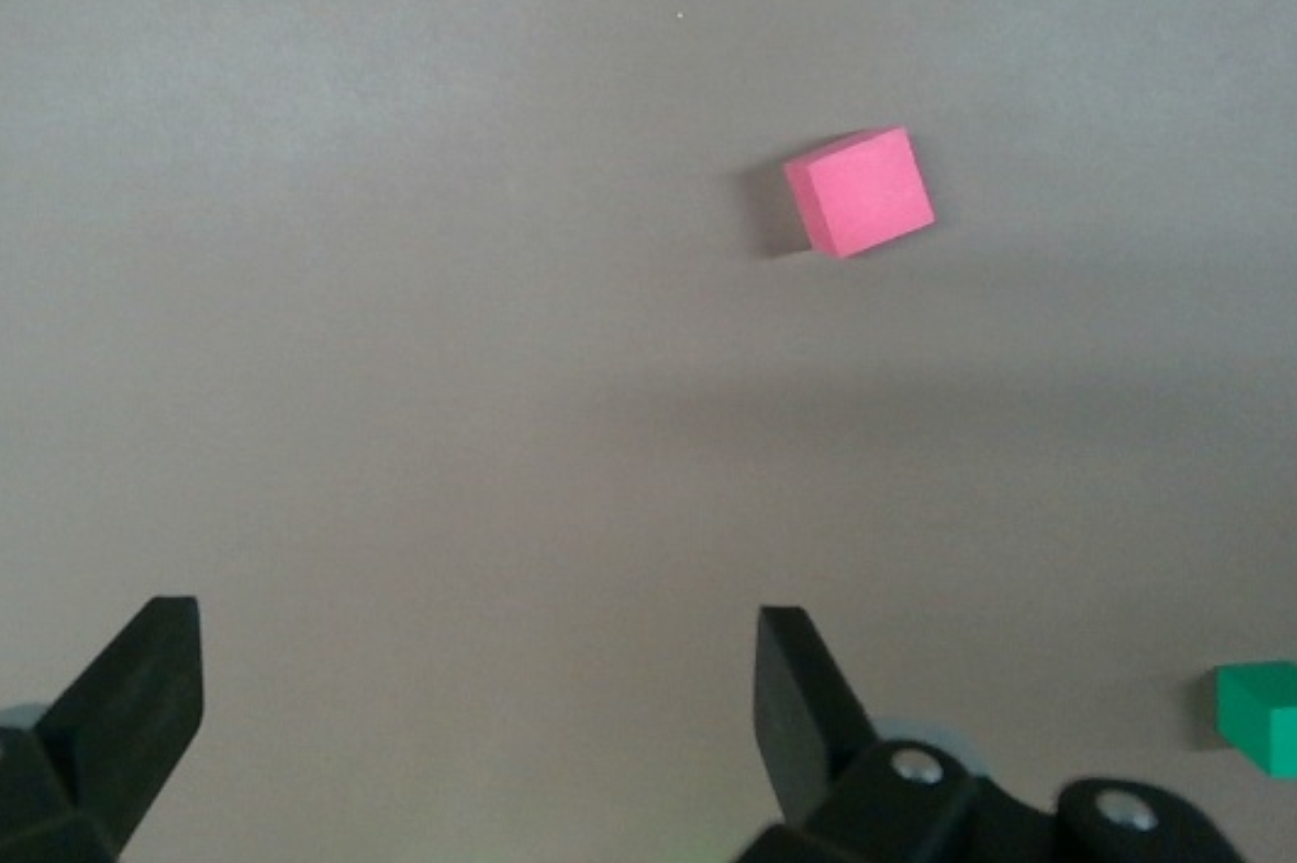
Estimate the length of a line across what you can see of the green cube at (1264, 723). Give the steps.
Real size: about 6.6 cm
Opposite edges: (1264, 664), (1264, 769)
Size in the image = 769 - 664 = 105 px
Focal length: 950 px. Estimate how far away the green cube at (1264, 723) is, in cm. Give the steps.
Distance from the camera = focal length * real size / size in the image = 950 * 6.6 / 105 = 59.7 cm
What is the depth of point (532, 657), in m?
0.657
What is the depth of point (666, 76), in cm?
59.5
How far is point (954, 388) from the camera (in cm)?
61.9
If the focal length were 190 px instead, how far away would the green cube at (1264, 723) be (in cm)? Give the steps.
Distance from the camera = focal length * real size / size in the image = 190 * 6.6 / 105 = 11.9 cm
